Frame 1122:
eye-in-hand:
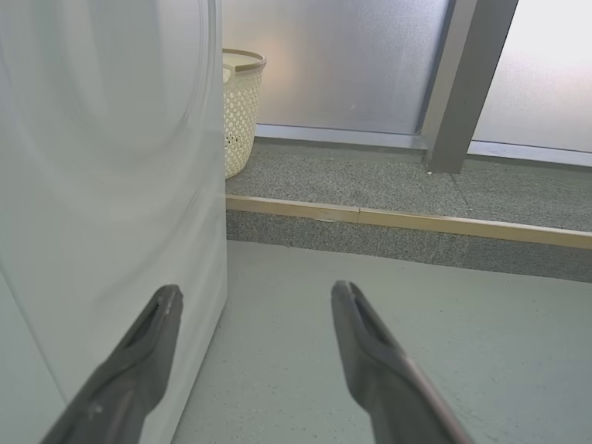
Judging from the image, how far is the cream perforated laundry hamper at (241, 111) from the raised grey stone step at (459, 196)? 55.0 cm.
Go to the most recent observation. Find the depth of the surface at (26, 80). 17.2 cm.
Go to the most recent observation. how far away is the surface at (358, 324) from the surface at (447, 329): 73.8 cm.
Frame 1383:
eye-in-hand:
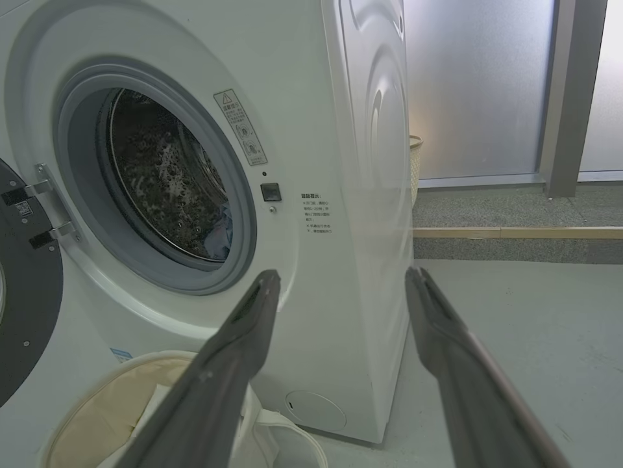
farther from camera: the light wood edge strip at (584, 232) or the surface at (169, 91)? The light wood edge strip at (584, 232).
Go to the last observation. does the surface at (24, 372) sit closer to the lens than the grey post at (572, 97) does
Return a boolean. True
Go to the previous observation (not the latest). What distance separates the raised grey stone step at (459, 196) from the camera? 94.9 cm.
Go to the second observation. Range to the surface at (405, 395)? 65.2 cm.
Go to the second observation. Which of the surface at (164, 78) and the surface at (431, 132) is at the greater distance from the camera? The surface at (431, 132).
